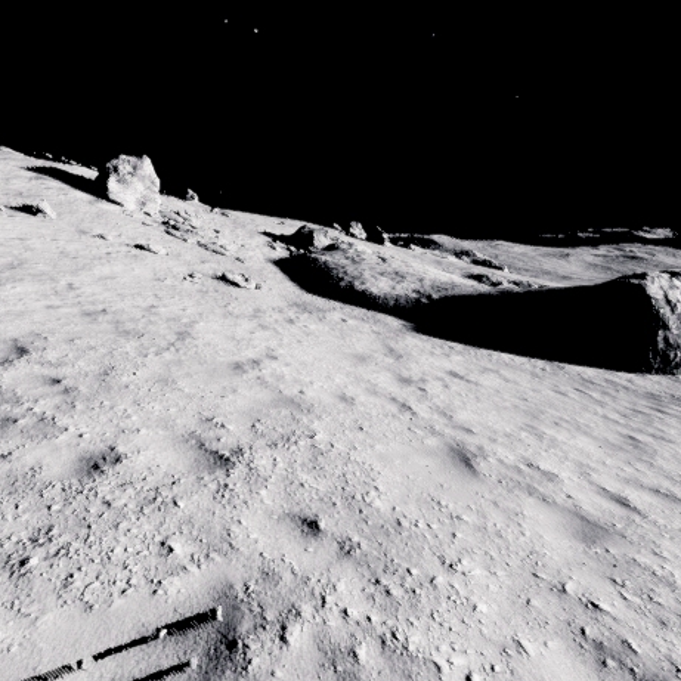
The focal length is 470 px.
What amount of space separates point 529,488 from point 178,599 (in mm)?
4175

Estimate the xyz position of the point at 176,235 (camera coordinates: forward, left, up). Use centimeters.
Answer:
(2489, 841, 538)

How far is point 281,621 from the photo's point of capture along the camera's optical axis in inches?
116

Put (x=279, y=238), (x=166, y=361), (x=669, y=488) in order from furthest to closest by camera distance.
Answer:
(x=279, y=238)
(x=166, y=361)
(x=669, y=488)

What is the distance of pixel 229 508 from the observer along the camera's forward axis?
4.06m

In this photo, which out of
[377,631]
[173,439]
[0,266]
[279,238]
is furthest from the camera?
[279,238]

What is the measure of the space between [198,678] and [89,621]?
2.46 ft

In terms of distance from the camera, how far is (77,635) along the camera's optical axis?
104 inches

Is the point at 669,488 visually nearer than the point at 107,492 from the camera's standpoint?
No

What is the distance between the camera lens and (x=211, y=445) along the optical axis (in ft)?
17.0

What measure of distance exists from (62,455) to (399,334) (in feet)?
47.1

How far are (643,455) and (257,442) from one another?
265 inches

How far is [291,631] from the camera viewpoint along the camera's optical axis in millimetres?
2883

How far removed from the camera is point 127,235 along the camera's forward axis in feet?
71.0

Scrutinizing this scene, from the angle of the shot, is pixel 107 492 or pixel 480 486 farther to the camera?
pixel 480 486

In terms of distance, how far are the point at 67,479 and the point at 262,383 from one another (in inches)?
149

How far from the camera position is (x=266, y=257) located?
29.7m

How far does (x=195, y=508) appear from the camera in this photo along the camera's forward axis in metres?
3.98

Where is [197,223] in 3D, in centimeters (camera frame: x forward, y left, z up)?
(2954, 873, 713)

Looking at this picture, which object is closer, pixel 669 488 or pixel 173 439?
pixel 173 439

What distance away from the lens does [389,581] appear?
3471mm

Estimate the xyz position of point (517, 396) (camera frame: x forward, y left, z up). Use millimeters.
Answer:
(11119, -4262, -1357)

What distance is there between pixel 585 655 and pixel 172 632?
104 inches
